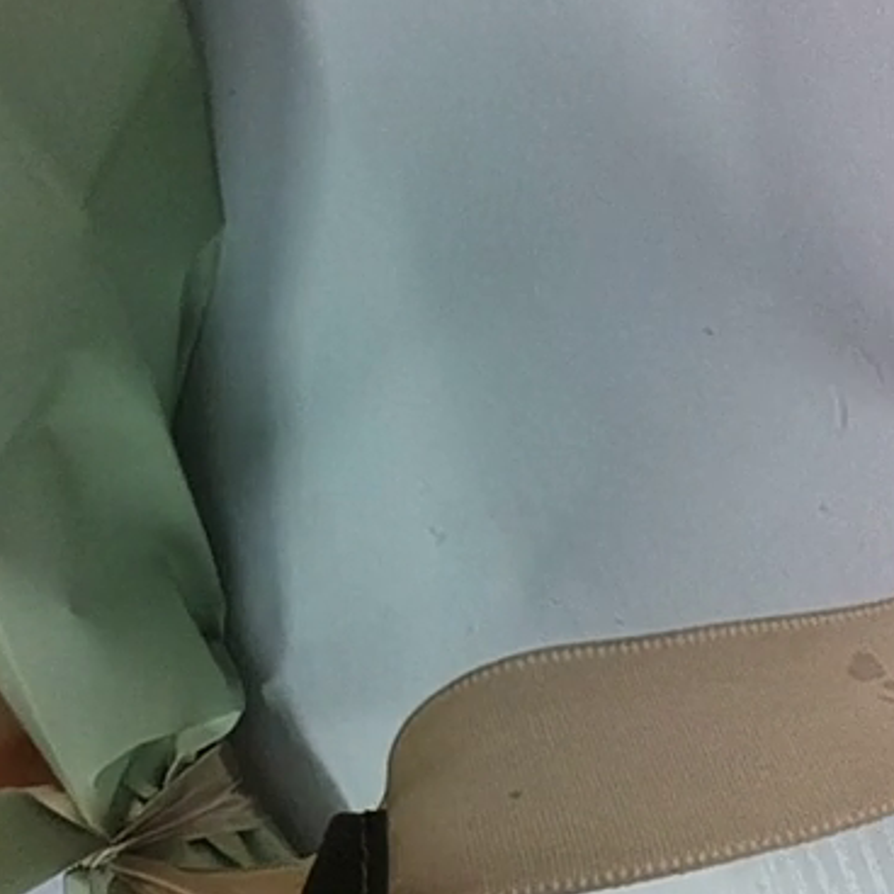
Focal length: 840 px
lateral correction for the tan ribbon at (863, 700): Right
